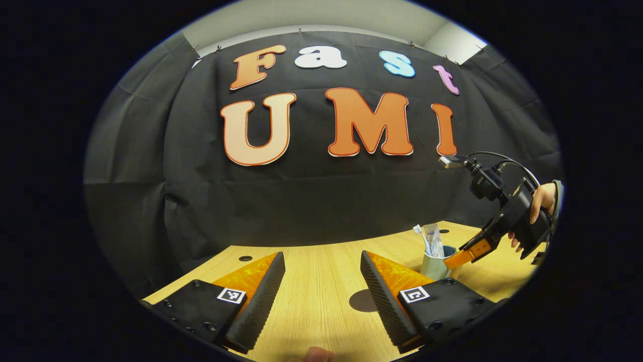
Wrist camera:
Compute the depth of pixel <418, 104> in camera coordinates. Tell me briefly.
The camera sees pixel <418, 104> at a depth of 601 millimetres.
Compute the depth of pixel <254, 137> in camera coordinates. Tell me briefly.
The camera sees pixel <254, 137> at a depth of 549 millimetres.
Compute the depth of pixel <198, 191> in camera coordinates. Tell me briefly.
The camera sees pixel <198, 191> at a depth of 522 millimetres.
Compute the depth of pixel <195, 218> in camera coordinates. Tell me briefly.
The camera sees pixel <195, 218> at a depth of 510 millimetres.
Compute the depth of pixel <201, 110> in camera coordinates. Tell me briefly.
The camera sees pixel <201, 110> at a depth of 489 millimetres.
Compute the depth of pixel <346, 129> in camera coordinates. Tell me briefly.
The camera sees pixel <346, 129> at a depth of 579 millimetres.
